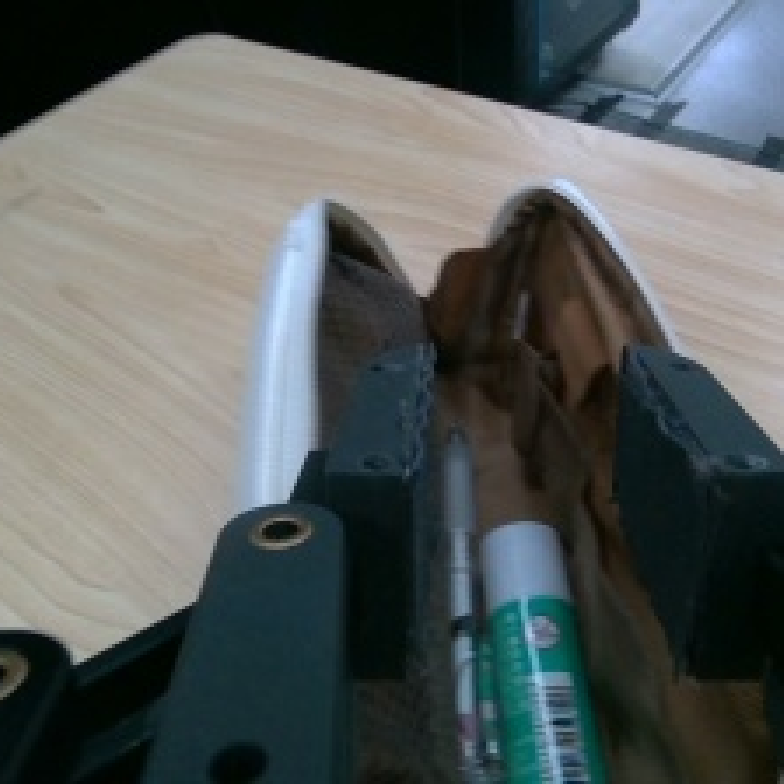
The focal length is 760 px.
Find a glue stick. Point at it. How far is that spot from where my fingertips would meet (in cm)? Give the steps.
Where the fingertips would meet: at (523, 408), depth ≈ 11.2 cm
Glue stick: at (551, 733), depth ≈ 18.0 cm
Forward = object depth - fingertip depth = 18.0 - 11.2 = 6.8 cm
Right of the fingertips ≈ 1.2 cm
Down from the fingertips ≈ 8.1 cm
Straight-line distance = √(forward² + right² + down²) = √(6.8² + 1.2² + 8.1²) = 10.6 cm
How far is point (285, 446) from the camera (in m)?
0.14
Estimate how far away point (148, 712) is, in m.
0.06
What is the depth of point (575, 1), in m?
1.62
